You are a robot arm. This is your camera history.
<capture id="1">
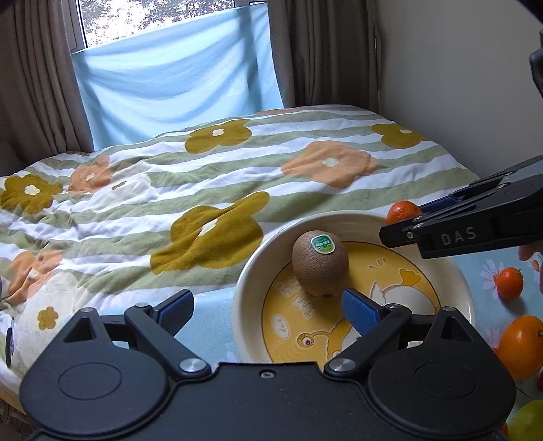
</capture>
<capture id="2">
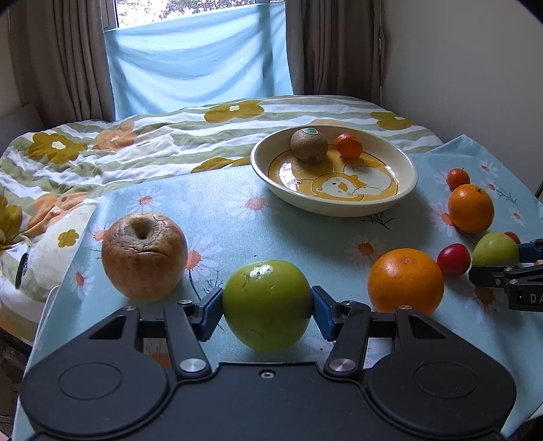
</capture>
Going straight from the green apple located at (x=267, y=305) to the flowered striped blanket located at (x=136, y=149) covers 38.2 in.
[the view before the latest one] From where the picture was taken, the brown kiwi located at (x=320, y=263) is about 7.9 in away.
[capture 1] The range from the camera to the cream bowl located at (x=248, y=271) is 8.2 in.
